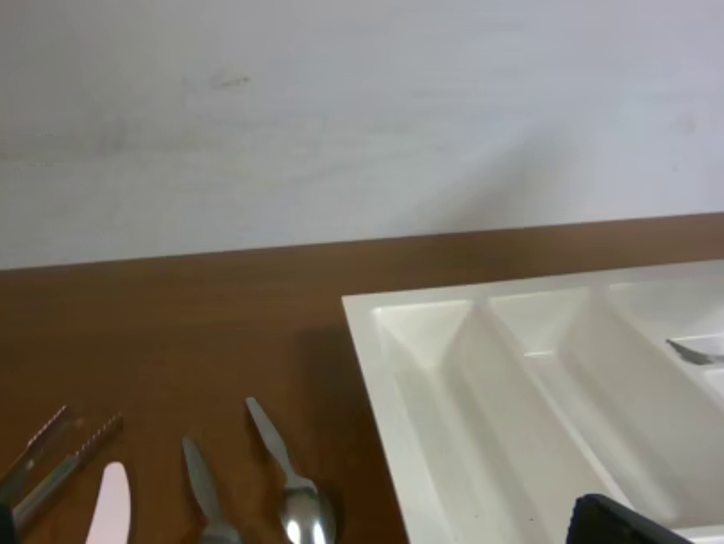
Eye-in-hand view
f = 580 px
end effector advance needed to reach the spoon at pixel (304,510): 0.154 metres
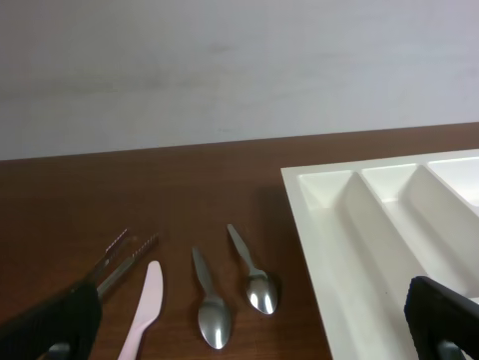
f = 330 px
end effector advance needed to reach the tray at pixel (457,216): 0.212 metres
